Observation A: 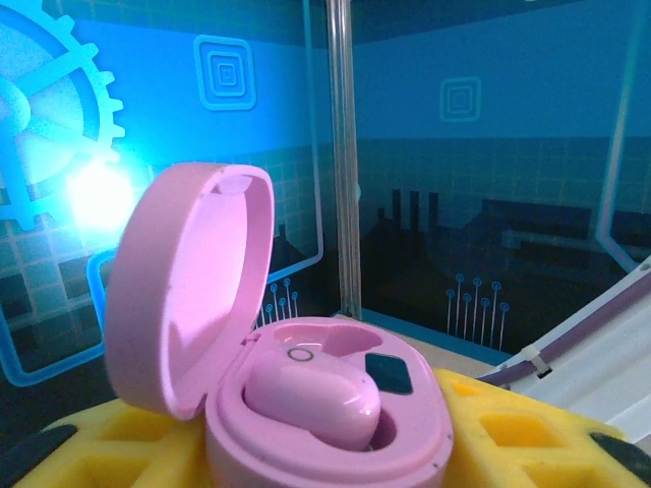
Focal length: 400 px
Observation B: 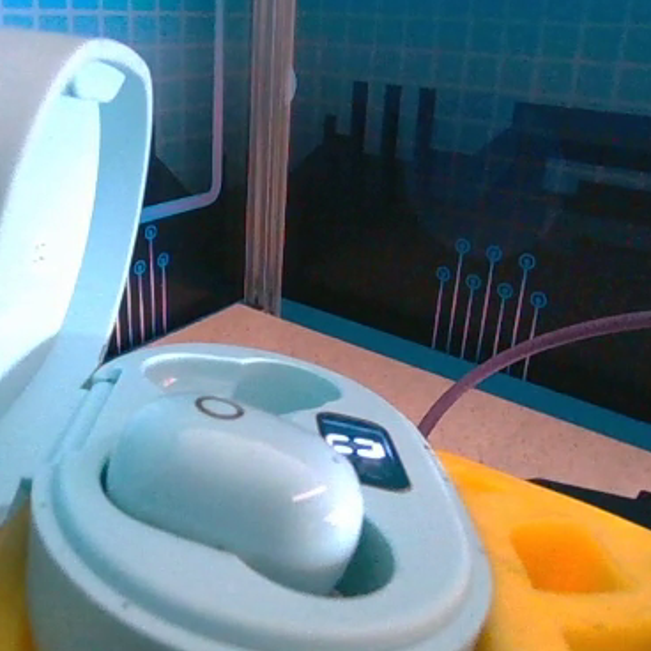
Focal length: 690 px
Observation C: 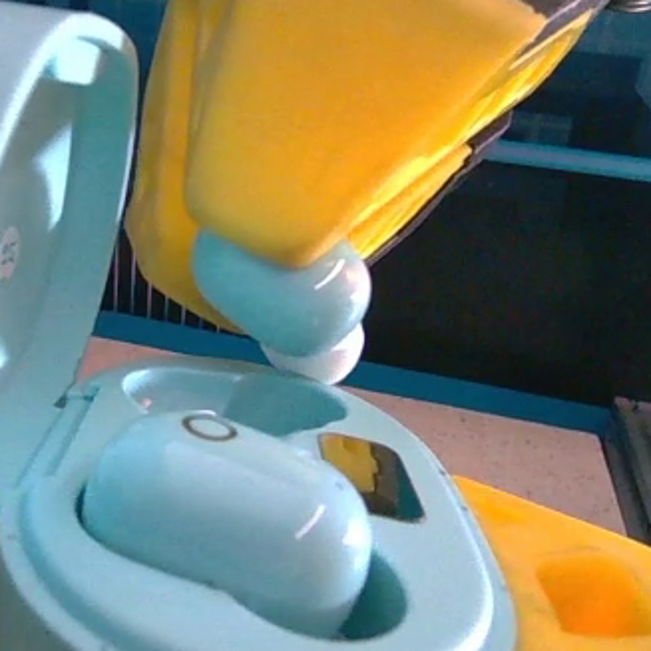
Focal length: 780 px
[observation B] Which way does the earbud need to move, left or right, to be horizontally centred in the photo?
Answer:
right
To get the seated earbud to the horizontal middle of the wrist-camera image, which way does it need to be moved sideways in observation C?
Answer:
right
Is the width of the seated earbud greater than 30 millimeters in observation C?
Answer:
no
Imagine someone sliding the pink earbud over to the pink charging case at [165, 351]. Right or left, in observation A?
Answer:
left
